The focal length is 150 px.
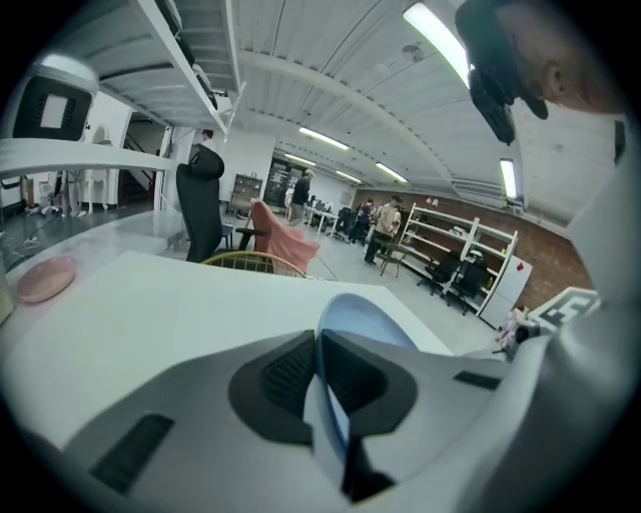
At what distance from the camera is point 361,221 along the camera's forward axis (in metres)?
4.535

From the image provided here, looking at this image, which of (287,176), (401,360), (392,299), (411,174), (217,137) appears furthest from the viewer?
(287,176)

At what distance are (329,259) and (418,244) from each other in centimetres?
320.4

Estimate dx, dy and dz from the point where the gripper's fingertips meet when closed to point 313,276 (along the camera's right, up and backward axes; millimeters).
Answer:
(-85, -245, -2127)

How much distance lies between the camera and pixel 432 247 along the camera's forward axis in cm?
387.5

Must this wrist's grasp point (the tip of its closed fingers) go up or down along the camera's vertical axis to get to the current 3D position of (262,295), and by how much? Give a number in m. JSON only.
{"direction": "down", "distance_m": 0.031}

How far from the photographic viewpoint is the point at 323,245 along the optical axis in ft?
12.640

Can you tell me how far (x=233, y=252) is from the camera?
490 millimetres

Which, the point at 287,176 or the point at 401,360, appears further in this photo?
the point at 287,176

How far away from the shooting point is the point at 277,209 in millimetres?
5504

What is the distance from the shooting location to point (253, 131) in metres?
3.657

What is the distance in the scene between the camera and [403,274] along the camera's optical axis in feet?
11.909

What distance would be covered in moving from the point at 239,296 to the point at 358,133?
4.155 m

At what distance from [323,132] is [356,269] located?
11.890 ft

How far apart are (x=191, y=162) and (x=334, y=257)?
2.922m

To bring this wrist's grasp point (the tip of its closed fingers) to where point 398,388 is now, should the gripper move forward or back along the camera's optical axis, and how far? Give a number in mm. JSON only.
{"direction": "back", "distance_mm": 58}

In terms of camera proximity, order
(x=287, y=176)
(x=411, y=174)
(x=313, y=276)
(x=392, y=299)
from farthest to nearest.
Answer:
(x=287, y=176)
(x=411, y=174)
(x=313, y=276)
(x=392, y=299)

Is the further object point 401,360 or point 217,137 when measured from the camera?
point 217,137

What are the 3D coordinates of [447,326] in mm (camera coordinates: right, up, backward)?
(2113, -1157, -1910)

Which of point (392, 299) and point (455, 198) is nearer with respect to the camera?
point (392, 299)

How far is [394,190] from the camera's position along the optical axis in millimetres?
5091

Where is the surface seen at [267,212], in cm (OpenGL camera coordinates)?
(-43.3, 36.7, -121.1)

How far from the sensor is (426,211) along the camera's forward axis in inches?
152.35

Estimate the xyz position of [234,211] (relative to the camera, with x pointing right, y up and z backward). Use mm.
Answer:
(-2717, 1432, -4392)

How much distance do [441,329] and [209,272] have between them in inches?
110.99

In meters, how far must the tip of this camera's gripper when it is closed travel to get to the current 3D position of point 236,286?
0.276

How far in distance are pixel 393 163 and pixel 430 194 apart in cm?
165.4
